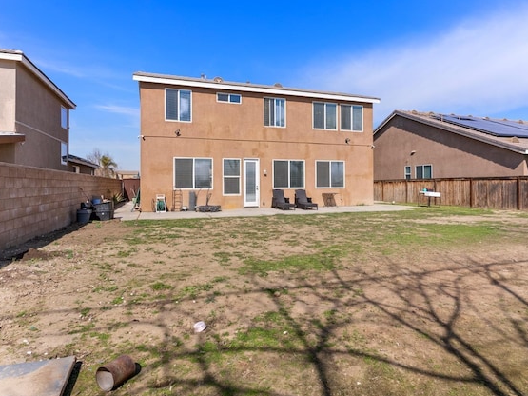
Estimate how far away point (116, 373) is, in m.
2.180
